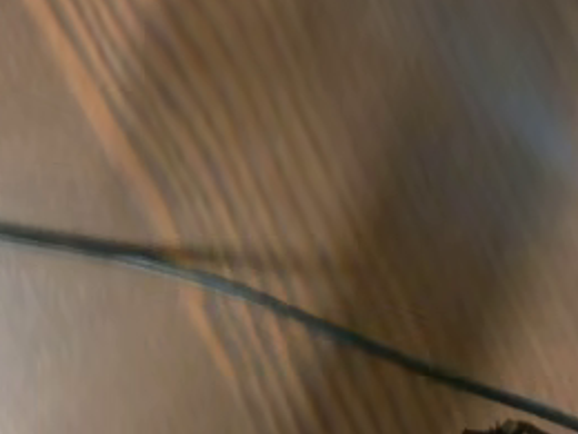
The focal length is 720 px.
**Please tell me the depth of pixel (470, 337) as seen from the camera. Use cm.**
32.5

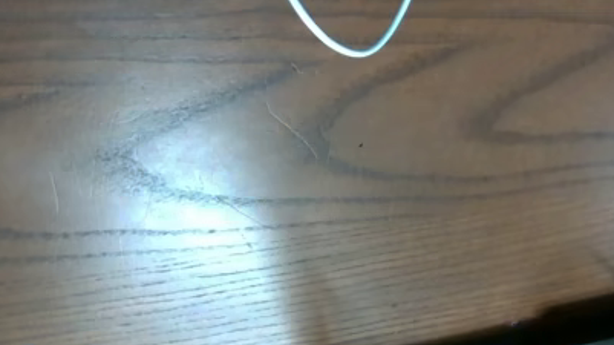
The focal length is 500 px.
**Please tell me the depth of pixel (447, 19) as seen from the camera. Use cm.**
24.9

